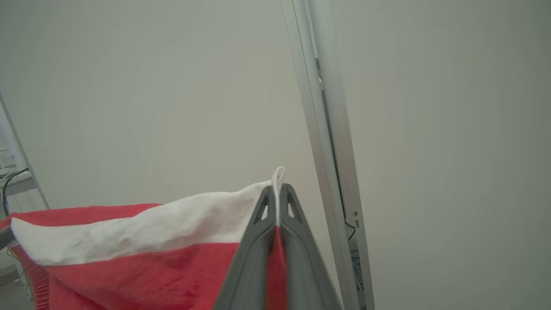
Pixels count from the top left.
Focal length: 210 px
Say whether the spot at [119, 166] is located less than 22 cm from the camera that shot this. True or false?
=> False.
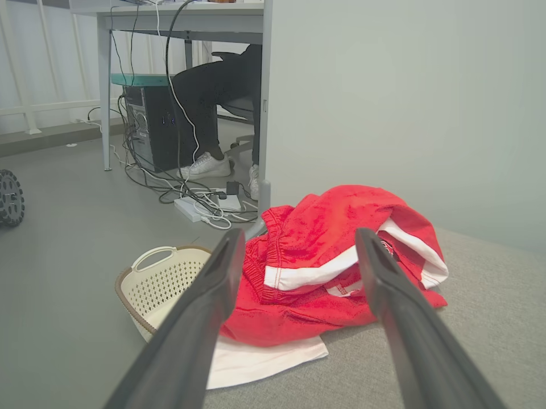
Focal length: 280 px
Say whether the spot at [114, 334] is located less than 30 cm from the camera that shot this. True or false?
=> False.
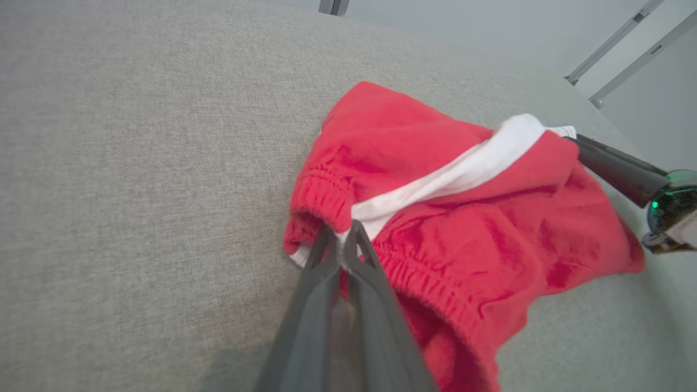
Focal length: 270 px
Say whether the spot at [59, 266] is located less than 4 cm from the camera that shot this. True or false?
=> False.
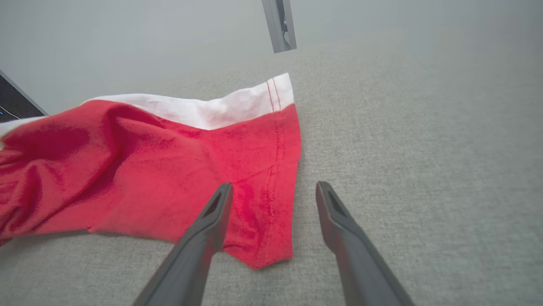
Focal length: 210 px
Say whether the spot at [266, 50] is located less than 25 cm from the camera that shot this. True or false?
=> False.
